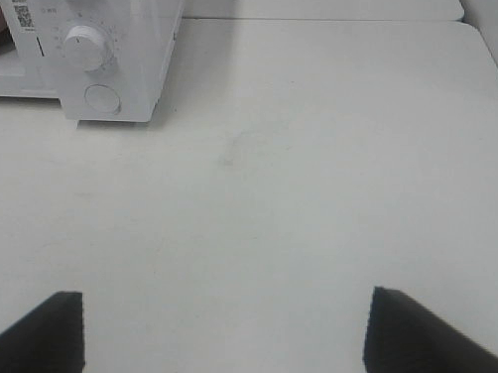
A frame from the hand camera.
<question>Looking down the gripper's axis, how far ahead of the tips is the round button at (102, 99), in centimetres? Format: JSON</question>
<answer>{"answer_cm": 41.4}</answer>
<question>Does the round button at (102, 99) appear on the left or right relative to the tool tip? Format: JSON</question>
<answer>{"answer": "left"}</answer>
